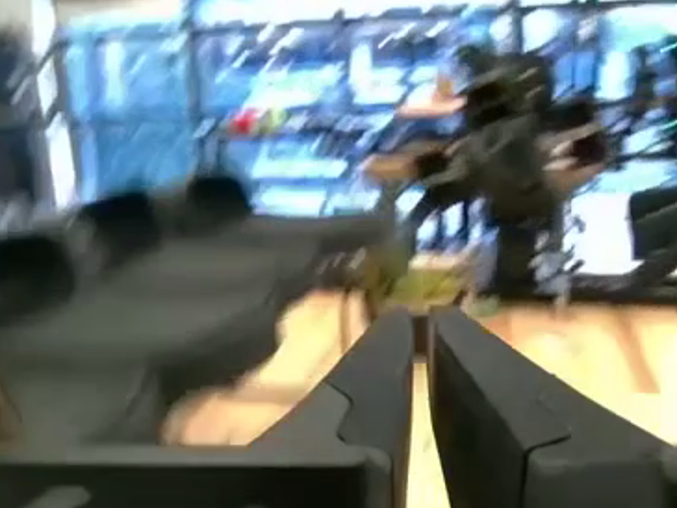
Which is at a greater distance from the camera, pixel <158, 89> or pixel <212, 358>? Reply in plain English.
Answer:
My answer is pixel <158, 89>.
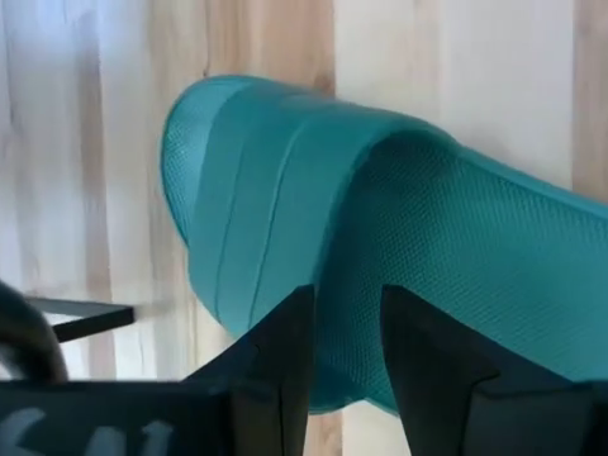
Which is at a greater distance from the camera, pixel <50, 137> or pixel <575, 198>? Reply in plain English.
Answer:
My answer is pixel <50, 137>.
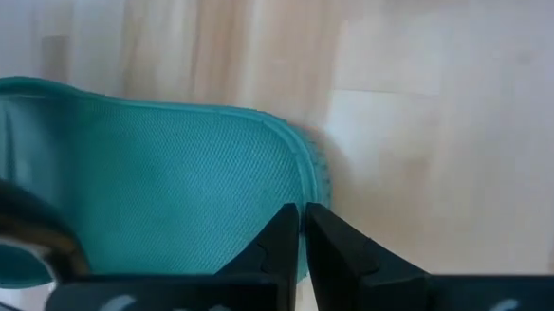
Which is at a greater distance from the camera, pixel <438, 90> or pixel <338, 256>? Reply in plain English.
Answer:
My answer is pixel <438, 90>.
